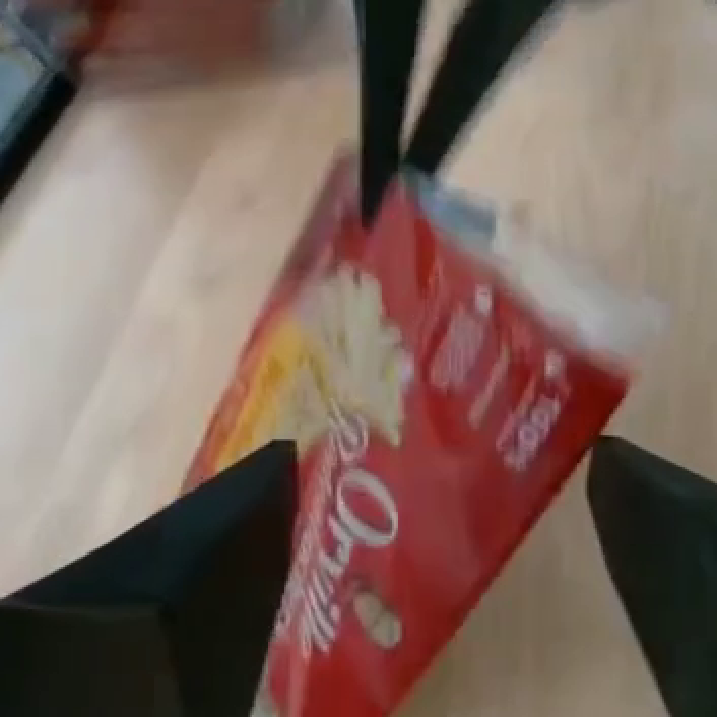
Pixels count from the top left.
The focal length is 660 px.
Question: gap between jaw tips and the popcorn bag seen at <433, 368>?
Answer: Approx. 2.1cm.

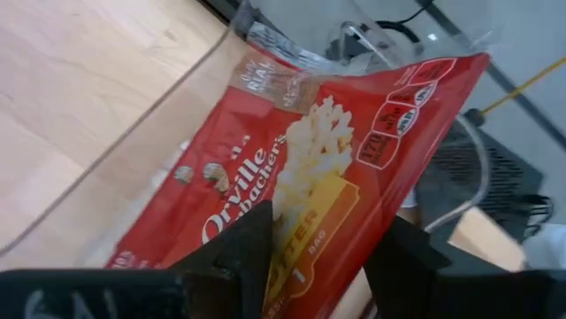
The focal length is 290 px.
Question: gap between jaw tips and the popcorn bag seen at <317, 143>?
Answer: Approx. 2.5cm.

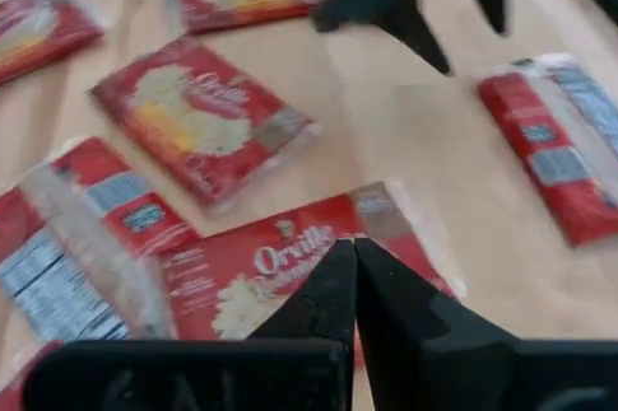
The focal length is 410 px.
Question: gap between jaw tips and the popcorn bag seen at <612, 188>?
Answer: Approx. 27.2cm.

